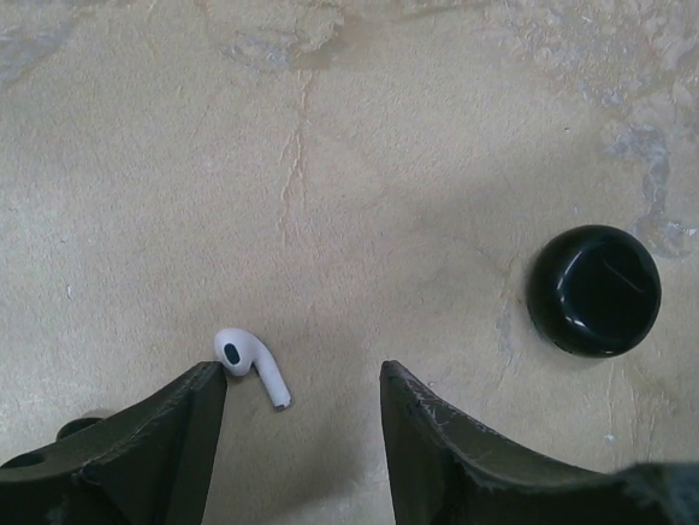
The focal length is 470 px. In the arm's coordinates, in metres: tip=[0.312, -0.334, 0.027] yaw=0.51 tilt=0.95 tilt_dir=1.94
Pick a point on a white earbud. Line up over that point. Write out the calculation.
White earbud: at (238, 348)
Spot straight below the gripper: (292, 369)
Offset right in the image: about -0.018 m
Offset up in the image: about 0.008 m
Image right, in the arm's axes = (cos(yaw), sin(yaw)) = (cos(0.51), sin(0.51)) = (0.873, 0.488)
Image up, in the arm's axes = (-sin(yaw), cos(yaw)) = (-0.488, 0.873)
Move = offset right * image right + offset up * image up = -0.018 * (0.873, 0.488) + 0.008 * (-0.488, 0.873) = (-0.020, -0.002) m
Goal = tip + move = (0.312, -0.334) + (-0.020, -0.002) = (0.292, -0.336) m
Length of the move = sqrt((-0.020)^2 + (-0.002)^2) = 0.02010 m
Already lined up (within 0.02 m)? 0.02010 >= 0.02, so no
